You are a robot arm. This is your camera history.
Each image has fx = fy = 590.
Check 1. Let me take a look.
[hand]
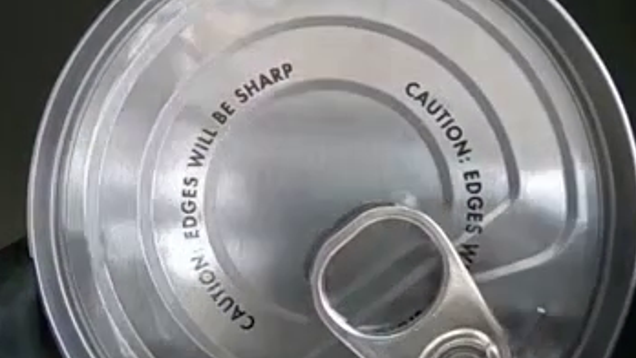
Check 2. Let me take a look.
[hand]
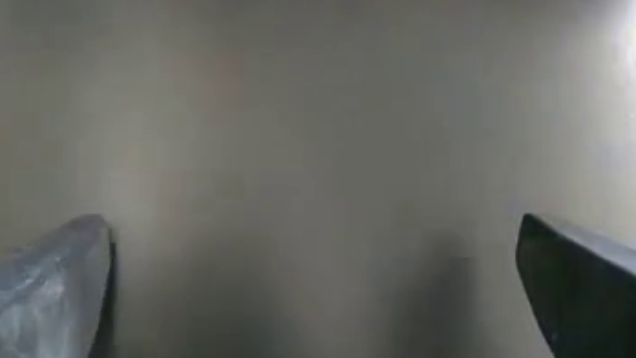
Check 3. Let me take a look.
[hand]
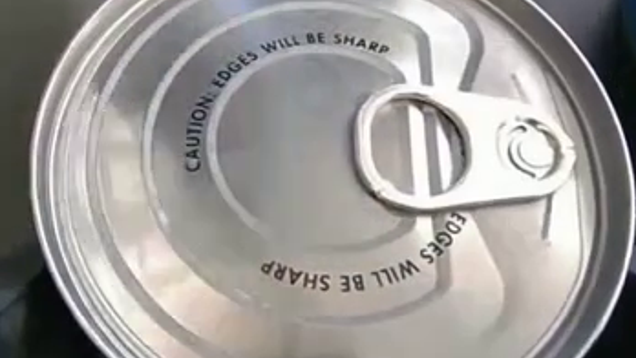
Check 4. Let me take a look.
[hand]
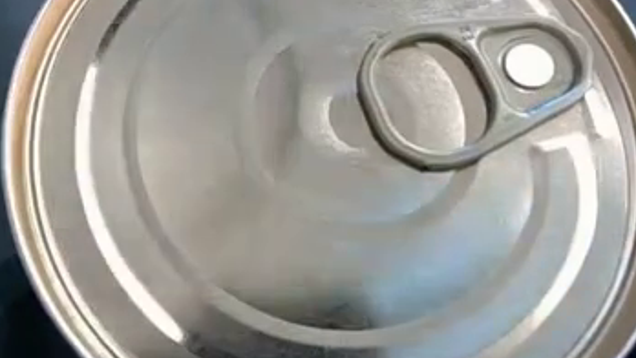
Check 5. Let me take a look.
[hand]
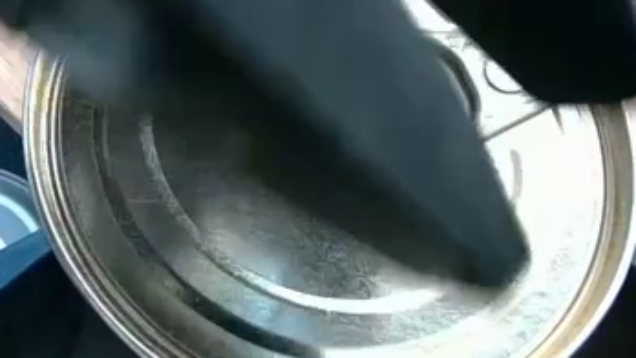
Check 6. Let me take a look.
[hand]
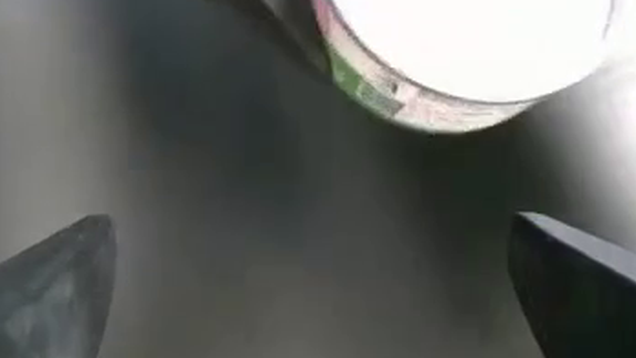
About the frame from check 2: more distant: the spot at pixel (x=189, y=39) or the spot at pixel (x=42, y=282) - The spot at pixel (x=189, y=39)
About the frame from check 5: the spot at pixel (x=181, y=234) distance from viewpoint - 7.9 centimetres
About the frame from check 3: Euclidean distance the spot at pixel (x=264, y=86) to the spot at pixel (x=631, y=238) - 5.5 centimetres
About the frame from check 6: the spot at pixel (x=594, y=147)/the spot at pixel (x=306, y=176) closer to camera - The spot at pixel (x=306, y=176)
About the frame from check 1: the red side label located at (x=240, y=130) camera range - 8.4 centimetres
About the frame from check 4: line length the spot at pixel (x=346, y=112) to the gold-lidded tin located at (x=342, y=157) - 0.7 centimetres
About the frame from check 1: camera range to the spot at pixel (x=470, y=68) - 8.4 centimetres
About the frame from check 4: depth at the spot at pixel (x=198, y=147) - 8.0 centimetres
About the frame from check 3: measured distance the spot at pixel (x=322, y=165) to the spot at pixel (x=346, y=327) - 2.2 centimetres
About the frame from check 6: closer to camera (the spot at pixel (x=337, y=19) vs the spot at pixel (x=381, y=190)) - The spot at pixel (x=337, y=19)
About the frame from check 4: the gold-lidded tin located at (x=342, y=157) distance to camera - 7.9 centimetres
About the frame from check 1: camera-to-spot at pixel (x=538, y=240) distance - 8.5 centimetres
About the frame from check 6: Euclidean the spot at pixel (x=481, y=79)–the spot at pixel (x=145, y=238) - 20.2 centimetres
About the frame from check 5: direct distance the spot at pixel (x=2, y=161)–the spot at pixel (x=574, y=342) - 26.2 centimetres
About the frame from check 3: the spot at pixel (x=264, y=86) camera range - 8.9 centimetres
